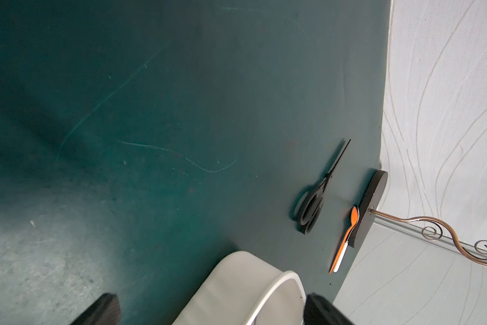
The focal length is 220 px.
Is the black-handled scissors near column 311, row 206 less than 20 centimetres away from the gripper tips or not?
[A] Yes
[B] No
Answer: [B]
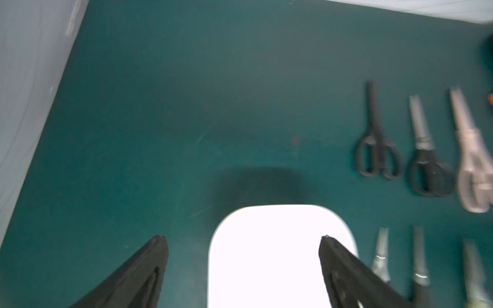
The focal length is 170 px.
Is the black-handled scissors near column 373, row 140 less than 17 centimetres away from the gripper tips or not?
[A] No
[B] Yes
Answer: [A]
